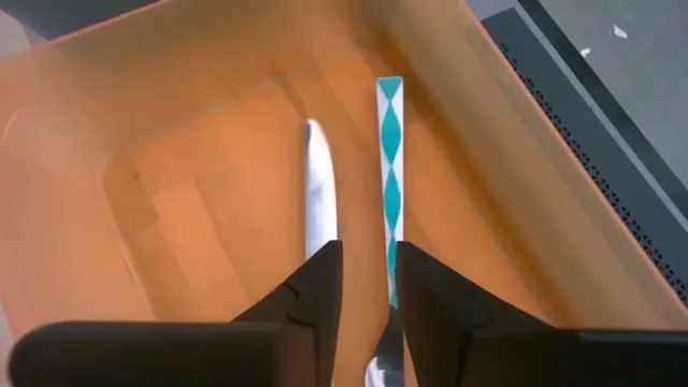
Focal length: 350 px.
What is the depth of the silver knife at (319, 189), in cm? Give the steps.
Real size ≈ 1.5 cm
Edges: (305, 189), (334, 189)
Apparent size = 334 − 305 = 29 px
Depth = focal length × real size / apparent size = 350 × 1.5 / 29 = 18.1 cm
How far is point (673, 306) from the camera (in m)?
0.12
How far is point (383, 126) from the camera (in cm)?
18.4
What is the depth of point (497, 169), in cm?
16.6
